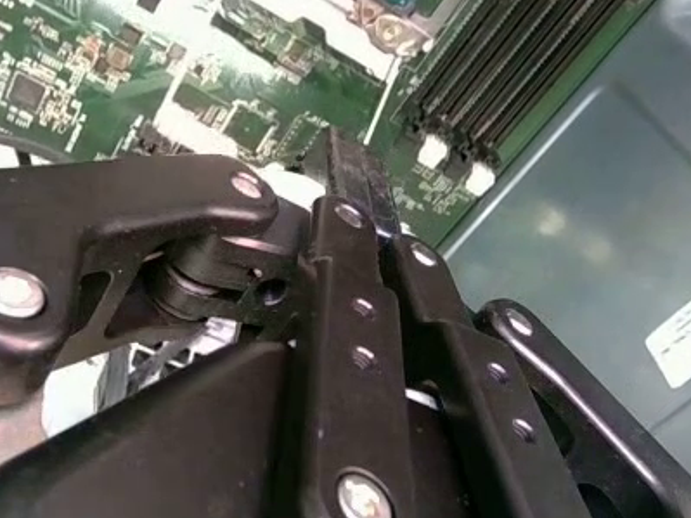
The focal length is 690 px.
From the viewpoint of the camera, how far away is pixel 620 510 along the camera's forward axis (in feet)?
0.34

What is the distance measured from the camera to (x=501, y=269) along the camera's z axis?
23.8cm

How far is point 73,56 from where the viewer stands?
0.740 ft

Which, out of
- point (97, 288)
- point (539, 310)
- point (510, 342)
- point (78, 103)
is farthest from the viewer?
point (78, 103)

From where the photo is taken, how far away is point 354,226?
12.3 cm

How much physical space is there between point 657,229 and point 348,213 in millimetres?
97

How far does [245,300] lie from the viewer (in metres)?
0.11

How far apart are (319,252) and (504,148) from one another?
0.16m

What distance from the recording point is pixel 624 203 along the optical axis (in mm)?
199

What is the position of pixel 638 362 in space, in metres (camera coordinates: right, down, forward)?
(0.069, 0.024, 0.170)

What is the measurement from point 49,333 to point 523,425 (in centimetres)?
5.8

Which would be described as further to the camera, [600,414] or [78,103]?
[78,103]

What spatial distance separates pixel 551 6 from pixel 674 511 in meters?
0.17

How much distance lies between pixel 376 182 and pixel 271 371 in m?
0.08

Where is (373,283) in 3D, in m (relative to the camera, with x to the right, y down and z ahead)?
(0.004, 0.004, 0.105)

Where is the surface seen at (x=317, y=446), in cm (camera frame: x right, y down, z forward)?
(-0.3, 1.8, 6.7)

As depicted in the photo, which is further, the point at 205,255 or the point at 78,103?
the point at 78,103

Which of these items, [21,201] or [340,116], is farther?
[340,116]

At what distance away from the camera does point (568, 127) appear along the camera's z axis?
239 mm

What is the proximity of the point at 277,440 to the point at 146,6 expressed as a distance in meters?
0.18

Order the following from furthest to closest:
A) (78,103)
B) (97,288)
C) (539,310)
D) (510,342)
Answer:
(78,103) → (539,310) → (510,342) → (97,288)

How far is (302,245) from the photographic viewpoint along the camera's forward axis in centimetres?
11.9

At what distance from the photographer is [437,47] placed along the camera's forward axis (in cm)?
22.8
